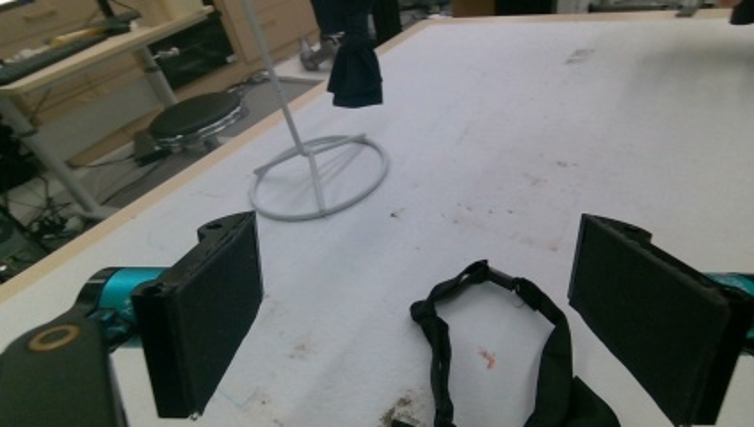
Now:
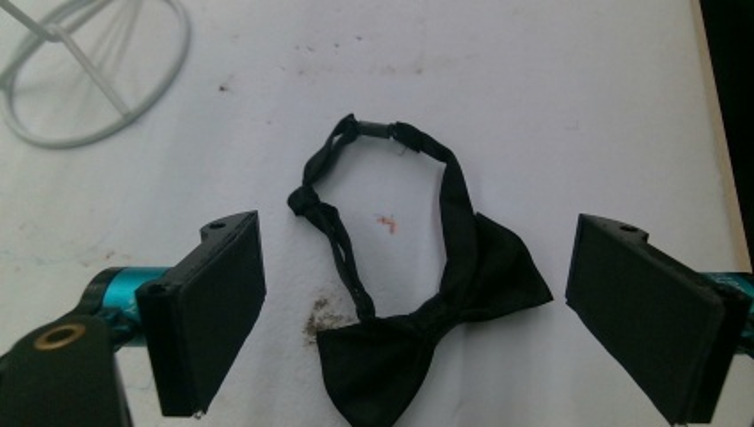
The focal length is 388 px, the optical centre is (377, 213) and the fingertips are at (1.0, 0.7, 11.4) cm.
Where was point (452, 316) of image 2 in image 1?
out of view
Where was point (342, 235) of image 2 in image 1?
[445, 349]
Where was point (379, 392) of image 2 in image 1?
out of view
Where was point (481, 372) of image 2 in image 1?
out of view
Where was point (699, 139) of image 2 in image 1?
out of view
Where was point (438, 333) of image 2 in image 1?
out of view
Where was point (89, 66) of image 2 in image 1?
[316, 175]
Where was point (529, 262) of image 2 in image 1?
out of view
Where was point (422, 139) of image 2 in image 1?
[541, 298]
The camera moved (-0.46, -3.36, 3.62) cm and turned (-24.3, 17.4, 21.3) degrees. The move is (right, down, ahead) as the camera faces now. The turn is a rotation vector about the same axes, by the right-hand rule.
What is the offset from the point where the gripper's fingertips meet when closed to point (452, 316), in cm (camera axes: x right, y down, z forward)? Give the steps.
Same point in image 1: out of view, so can't triangulate
Depth ≈ 15.6 cm
Right of the camera = (x − centre x) × depth / focal length = (452 − 377) × 15.6 / 388 = 3.0 cm
Down from the camera = (y − centre y) × depth / focal length = (316 − 213) × 15.6 / 388 = 4.1 cm
From the fingertips = (right, down, depth) − fingertips = (3.0, 4.1, 15.6) − (1.0, 0.7, 11.4) = (2.0, 3.4, 4.2) cm
Between the fingers? no
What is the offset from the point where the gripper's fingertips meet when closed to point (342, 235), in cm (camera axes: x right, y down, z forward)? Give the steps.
Same point in image 1: (445, 349)
Lens distortion: small
Without the rotation = (445, 349) rotated by (24.3, -17.4, -21.3) degrees = (339, 171)
Parallax in y = 171 − 235 = -64 px
Pixels from centre = 171 − 213 = -42 px
Depth = (focal length × move down − pixels from centre × move ahead) / parallax = (388 × (-3.36) − (-42) × 3.62) / (-64) = (-1303.68 − (-152.04)) / (-64) = -1151.64 / (-64) = 18.0 cm
Right of the camera = (x − centre x) × depth / focal length = (342 − 377) × 18.0 / 388 = -1.6 cm
Down from the camera = (y − centre y) × depth / focal length = (235 − 213) × 18.0 / 388 = 1.0 cm
From the fingertips = (right, down, depth) − fingertips = (-1.6, 1.0, 18.0) − (1.0, 0.7, 11.4) = (-2.6, 0.3, 6.6) cm
Between the fingers? no
